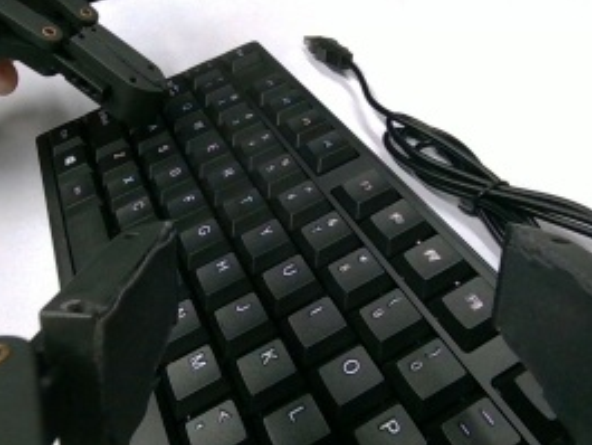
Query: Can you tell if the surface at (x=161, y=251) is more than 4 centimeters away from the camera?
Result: yep
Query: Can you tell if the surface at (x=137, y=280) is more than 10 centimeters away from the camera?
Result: nope
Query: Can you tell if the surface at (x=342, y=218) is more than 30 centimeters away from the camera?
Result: nope
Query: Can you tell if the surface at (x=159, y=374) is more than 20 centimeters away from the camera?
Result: nope
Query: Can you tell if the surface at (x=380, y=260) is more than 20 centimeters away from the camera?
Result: nope
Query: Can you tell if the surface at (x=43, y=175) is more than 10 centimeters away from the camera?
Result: yep
